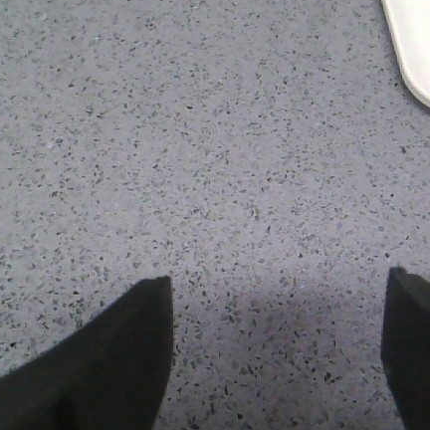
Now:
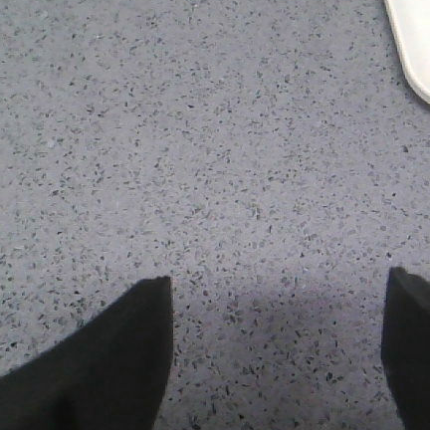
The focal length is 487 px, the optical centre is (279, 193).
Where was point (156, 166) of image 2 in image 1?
[155, 167]
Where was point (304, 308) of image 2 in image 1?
[302, 308]
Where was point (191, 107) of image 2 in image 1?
[190, 108]
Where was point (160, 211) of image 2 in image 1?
[159, 212]
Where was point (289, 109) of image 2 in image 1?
[287, 110]
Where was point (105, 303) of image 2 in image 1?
[104, 303]
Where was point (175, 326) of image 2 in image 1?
[174, 326]
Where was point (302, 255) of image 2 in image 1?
[300, 255]
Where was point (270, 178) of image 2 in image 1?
[268, 179]
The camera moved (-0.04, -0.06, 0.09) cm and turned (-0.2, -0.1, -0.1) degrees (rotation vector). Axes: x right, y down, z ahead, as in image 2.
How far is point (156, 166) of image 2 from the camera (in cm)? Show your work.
Match in image 1: (155, 167)
Lens distortion: small
Without the rotation = (155, 167) rotated by (0.2, 0.1, 0.1) degrees = (156, 165)
Parallax in y = 165 - 166 = -1 px, too small to triangulate
Depth: about 24.1 cm
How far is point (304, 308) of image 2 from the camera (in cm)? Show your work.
Match in image 1: (302, 308)
Lens distortion: small
Without the rotation = (302, 308) rotated by (0.2, 0.1, 0.1) degrees = (303, 306)
Parallax in y = 306 - 308 = -2 px, too small to triangulate
Depth: about 21.4 cm
